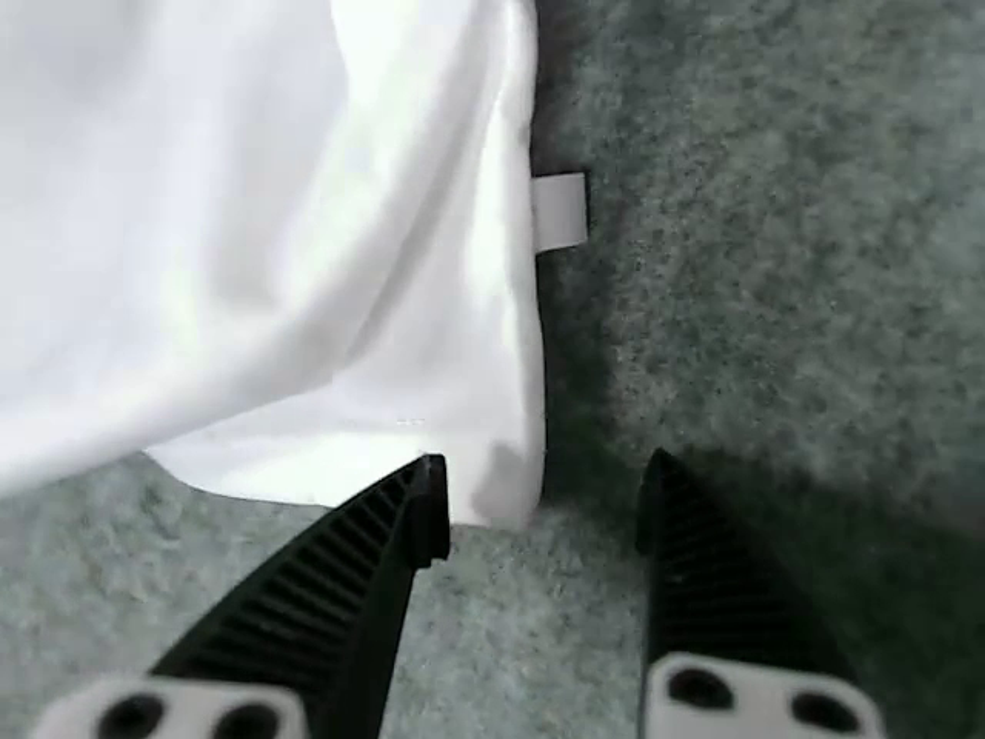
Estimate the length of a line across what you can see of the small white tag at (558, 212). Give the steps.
True size ≈ 1.2 cm
Endpoints: (533, 213), (587, 212)
Size in the image = sqrt((587 - 533)^2 + (213 - 212)^2) = 54 px
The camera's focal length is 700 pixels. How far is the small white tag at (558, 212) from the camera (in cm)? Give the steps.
Depth = focal length * true size / size in the image = 700 * 1.2 / 54 = 15.6 cm
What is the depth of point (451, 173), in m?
0.164
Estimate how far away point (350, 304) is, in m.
0.174
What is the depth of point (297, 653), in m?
0.085
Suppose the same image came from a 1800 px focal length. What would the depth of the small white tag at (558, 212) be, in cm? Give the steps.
Depth = focal length * true size / size in the image = 1800 * 1.2 / 54 = 40.0 cm
